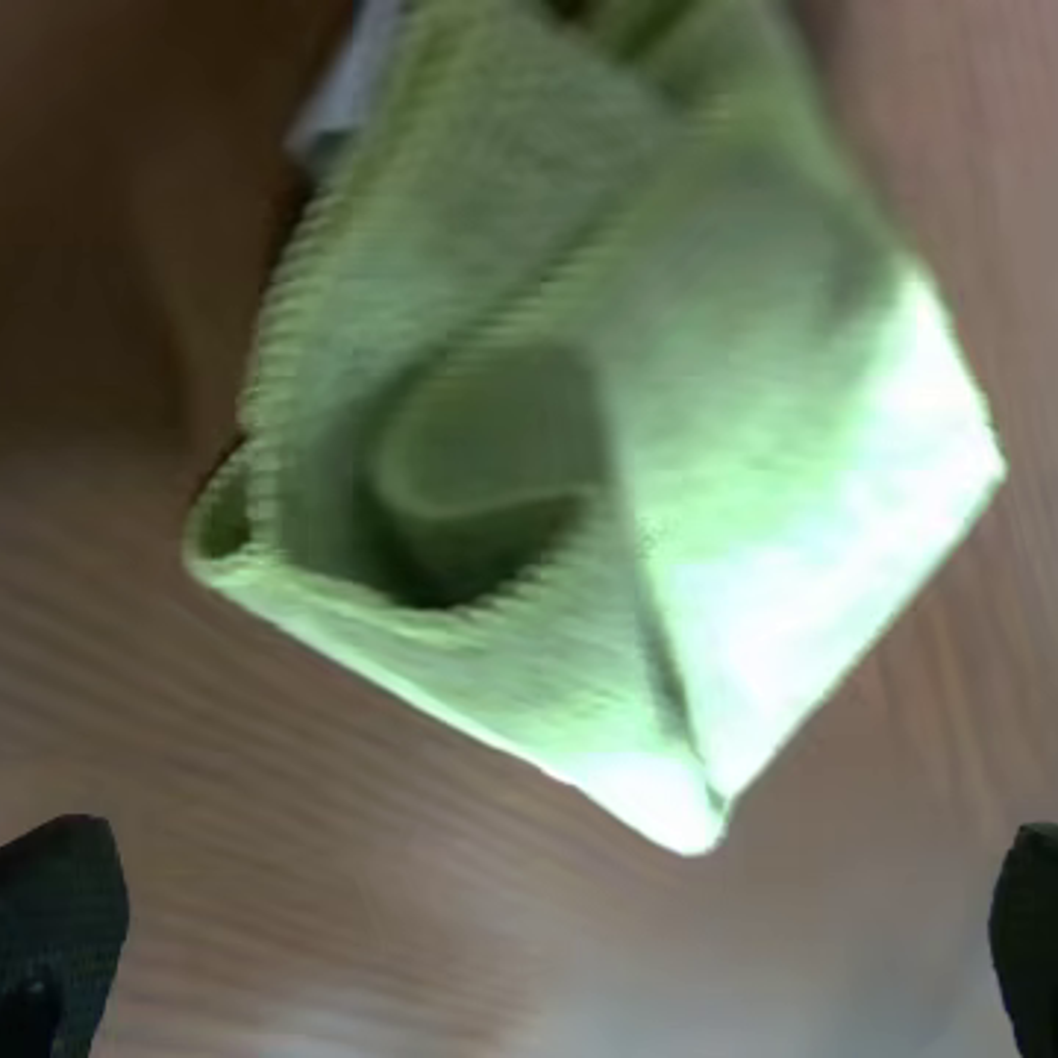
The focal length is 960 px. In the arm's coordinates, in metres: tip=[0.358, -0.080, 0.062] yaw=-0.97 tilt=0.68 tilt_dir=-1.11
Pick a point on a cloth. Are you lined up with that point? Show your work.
Cloth: at (609, 474)
Spot straight below the gripper: (334, 653)
Error right in the image ≈ 0.041 m
Error up in the image ≈ 0.016 m
Image right, in the arm's axes = (cos(yaw), sin(yaw)) = (cos(-0.97), sin(-0.97)) = (0.565, -0.825)
Image up, in the arm's axes = (-sin(yaw), cos(yaw)) = (0.825, 0.565)
Move = error right × image right + error up × image up = 0.041 × (0.565, -0.825) + 0.016 × (0.825, 0.565) = (0.036, -0.025) m
Target = tip + move = (0.358, -0.080) + (0.036, -0.025) = (0.394, -0.105) m
Length of the move = √(0.036² + (-0.025)²) = 0.044 m
Lined up (within 0.02 m)? 0.044 ≥ 0.02, so no
